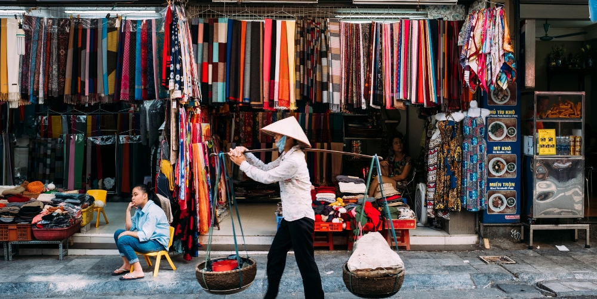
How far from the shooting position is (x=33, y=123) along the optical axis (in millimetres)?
9094

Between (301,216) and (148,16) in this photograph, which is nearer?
(301,216)

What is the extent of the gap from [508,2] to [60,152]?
7720 millimetres

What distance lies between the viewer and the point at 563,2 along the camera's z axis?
6.92m

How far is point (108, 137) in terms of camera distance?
9.28 m

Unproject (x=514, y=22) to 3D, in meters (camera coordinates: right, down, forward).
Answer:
(2.84, -1.66, 6.75)

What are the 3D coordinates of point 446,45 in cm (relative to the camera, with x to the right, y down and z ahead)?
(187, -131, 650)

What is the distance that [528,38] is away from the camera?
255 inches

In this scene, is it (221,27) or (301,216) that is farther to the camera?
(221,27)

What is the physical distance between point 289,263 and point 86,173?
497 centimetres

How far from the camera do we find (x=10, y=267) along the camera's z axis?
5.96m

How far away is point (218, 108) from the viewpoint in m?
7.87

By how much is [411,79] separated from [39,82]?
15.2ft

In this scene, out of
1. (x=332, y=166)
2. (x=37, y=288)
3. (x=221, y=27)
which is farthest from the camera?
(x=332, y=166)

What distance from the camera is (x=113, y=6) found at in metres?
6.65

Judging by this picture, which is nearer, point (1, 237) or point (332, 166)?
point (1, 237)

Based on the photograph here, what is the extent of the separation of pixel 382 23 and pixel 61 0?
13.4 feet

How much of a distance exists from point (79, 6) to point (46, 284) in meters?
3.57

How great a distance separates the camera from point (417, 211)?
7.74 m

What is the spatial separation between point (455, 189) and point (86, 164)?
6412 millimetres

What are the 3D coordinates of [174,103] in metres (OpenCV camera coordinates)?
(-1.44, -0.54, 5.96)

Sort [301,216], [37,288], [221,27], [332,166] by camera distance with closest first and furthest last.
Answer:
[301,216], [37,288], [221,27], [332,166]

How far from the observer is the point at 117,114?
9.38m
